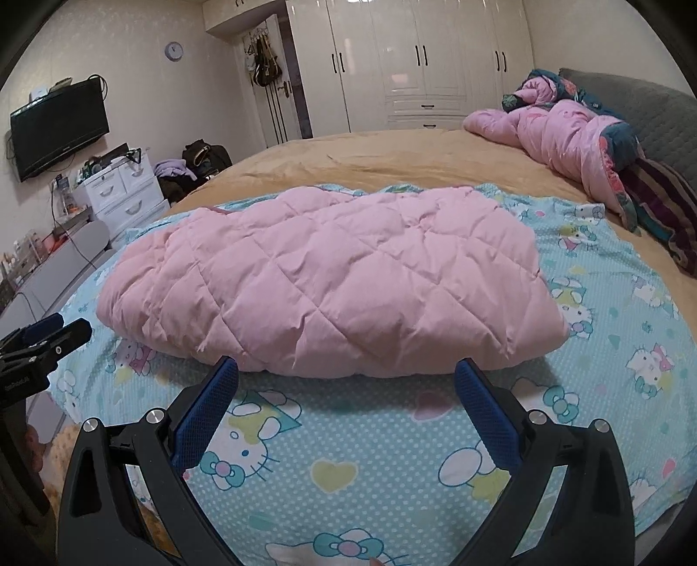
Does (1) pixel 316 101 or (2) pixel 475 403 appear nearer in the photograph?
(2) pixel 475 403

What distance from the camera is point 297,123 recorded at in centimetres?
257.2

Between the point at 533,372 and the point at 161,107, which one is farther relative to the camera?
the point at 161,107

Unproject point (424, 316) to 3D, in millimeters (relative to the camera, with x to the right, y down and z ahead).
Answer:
(56, 22, 187)

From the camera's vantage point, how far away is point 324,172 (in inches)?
31.27

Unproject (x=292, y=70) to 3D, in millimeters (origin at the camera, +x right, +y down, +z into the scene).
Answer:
(-559, -2234, 2061)

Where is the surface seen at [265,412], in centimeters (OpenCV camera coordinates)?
(-7.5, 11.7, 22.0)

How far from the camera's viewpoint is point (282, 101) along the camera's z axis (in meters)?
2.454

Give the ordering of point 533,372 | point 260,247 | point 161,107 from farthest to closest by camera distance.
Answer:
point 161,107, point 260,247, point 533,372

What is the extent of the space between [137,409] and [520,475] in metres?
0.367

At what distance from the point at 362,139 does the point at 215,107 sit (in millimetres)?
2123

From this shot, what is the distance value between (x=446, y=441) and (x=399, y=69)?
2.761m

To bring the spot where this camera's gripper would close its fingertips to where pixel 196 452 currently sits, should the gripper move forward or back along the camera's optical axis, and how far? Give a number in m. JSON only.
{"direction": "back", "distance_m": 0.065}

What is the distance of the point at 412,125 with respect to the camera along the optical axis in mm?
2218

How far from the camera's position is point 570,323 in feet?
0.757

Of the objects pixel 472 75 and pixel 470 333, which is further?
pixel 472 75

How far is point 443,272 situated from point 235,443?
0.770ft

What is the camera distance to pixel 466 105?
76.74 inches

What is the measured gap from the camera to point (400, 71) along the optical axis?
73.52 inches

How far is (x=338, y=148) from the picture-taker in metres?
1.176

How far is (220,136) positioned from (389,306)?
10.168ft

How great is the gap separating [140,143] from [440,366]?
7.961ft

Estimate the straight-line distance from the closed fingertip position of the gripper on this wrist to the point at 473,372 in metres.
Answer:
0.060

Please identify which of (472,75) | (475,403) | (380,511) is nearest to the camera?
(475,403)

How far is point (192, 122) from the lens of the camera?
76.37 inches

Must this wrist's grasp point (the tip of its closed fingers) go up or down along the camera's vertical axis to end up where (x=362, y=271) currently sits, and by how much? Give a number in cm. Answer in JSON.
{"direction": "up", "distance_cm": 4.9}

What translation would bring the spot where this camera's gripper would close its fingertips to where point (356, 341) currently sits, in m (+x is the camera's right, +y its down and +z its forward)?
(0.006, 0.004, 0.065)
